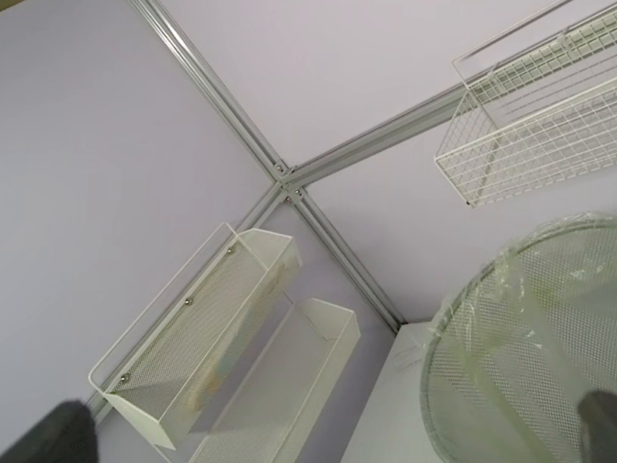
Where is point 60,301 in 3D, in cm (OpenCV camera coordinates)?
(-37.5, 9.1, 82.6)

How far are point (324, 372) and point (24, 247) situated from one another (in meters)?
0.499

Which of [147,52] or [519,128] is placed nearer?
[519,128]

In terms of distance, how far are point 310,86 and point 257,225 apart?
0.292 m

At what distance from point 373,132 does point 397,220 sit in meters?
0.198

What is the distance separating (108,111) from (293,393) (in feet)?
1.883

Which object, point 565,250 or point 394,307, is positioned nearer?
point 565,250

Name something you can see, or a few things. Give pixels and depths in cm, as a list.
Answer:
- bin (580, 358): 57.7 cm

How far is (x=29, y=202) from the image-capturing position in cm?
81.6

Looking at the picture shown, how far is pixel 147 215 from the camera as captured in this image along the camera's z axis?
0.917 m

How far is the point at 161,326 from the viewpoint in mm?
872

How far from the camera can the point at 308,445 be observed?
1.003m

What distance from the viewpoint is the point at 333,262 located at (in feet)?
3.710

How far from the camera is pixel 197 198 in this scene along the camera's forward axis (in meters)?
0.975

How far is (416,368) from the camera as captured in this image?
1.020 meters

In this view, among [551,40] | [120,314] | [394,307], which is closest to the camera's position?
[551,40]

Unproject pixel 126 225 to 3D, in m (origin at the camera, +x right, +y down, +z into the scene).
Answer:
(-0.307, -0.017, 0.895)

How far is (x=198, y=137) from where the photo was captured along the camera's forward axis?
99.1 cm
